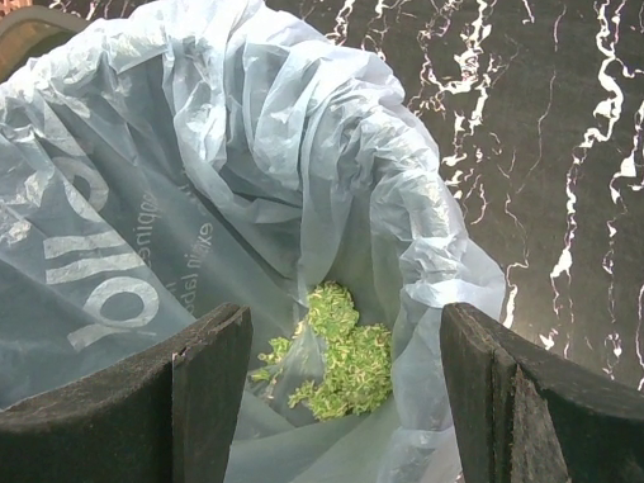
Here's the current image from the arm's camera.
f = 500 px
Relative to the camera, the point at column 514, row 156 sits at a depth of 455 mm.
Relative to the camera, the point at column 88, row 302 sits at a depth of 274 mm.
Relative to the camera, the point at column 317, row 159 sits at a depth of 217 mm.
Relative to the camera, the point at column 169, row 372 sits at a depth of 99 mm.
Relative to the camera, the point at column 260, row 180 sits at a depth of 252 mm.
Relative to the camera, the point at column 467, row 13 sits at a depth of 501 mm.
